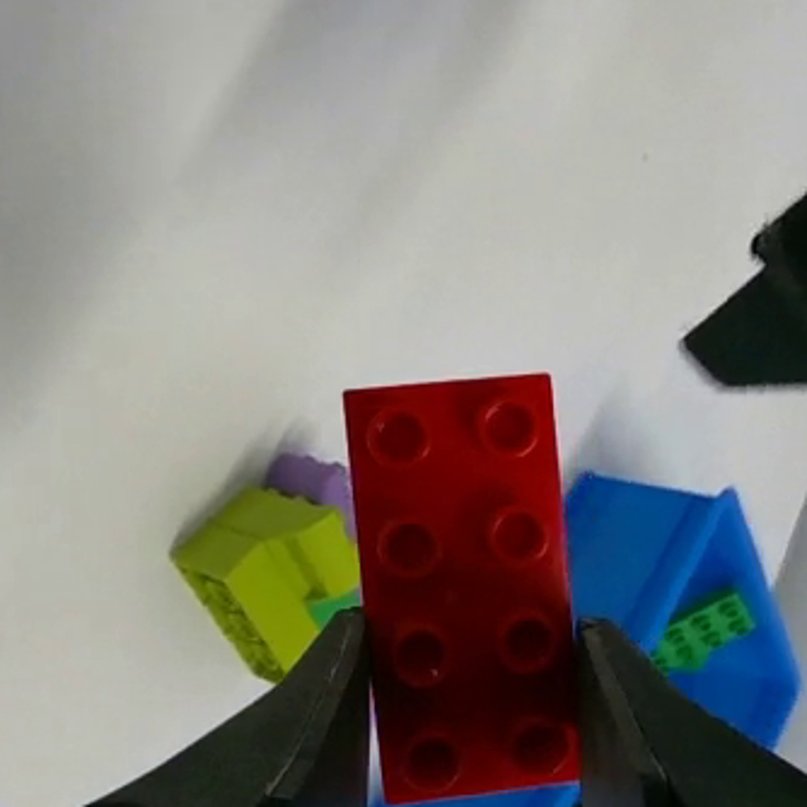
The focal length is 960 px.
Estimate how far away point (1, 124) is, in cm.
25.5
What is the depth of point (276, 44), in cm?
31.7
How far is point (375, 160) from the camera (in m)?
0.36
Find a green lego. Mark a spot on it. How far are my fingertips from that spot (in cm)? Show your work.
Where the fingertips would meet: at (475, 636), depth ≈ 14.9 cm
Green lego: at (269, 556), depth ≈ 31.2 cm
Ahead = object depth - fingertip depth = 31.2 - 14.9 = 16.3 cm
Right of the fingertips ≈ -7.1 cm
Down from the fingertips ≈ -0.2 cm
Distance = √(ahead² + right² + down²) = √(16.3² + (-7.1)² + (-0.2)²) = 17.8 cm
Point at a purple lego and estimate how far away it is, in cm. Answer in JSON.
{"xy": [295, 474], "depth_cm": 34.0}
